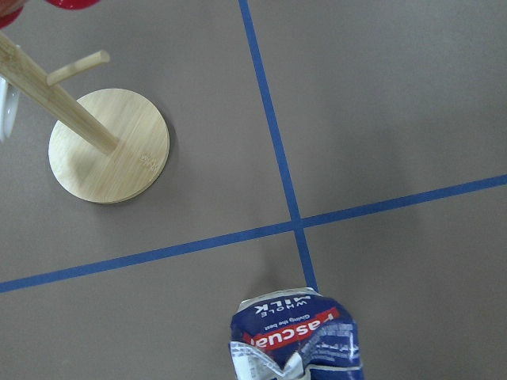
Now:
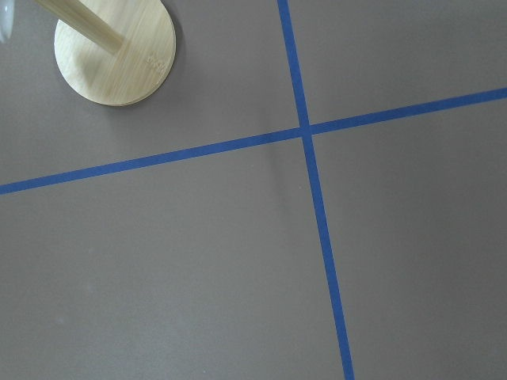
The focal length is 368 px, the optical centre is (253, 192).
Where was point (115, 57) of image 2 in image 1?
[109, 157]
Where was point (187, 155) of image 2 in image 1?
[177, 251]
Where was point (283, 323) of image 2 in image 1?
out of view
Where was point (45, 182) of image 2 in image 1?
[22, 284]
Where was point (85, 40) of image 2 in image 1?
[80, 142]
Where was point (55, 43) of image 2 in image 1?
[50, 145]
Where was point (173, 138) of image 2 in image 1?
[164, 234]
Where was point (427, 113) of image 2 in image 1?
[411, 205]
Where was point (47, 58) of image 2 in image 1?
[40, 158]
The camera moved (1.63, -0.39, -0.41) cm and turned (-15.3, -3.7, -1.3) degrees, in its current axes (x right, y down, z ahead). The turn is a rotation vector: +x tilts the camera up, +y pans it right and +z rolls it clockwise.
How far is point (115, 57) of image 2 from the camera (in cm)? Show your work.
In image 1: (109, 157)
Lens distortion: small
Without the rotation = (109, 157) rotated by (15.3, 3.7, 1.3) degrees = (130, 52)
Parallax in x = 130 - 115 = 15 px
Pixels from centre = 130 - 253 = -123 px
Depth = (focal length · move right - pixels from centre · move ahead) / parallax = (368 · 1.63 - (-123) · (-0.41)) / 15 = (599.84 - 50.43) / 15 = 549.41 / 15 = 36.6 cm
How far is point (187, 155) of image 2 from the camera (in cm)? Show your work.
In image 1: (177, 251)
Lens distortion: small
Without the rotation = (177, 251) rotated by (15.3, 3.7, 1.3) degrees = (202, 151)
Parallax in x = 202 - 187 = 15 px
Pixels from centre = 202 - 253 = -51 px
Depth = (focal length · move right - pixels from centre · move ahead) / parallax = (368 · 1.63 - (-51) · (-0.41)) / 15 = (599.84 - 20.91) / 15 = 578.93 / 15 = 38.6 cm
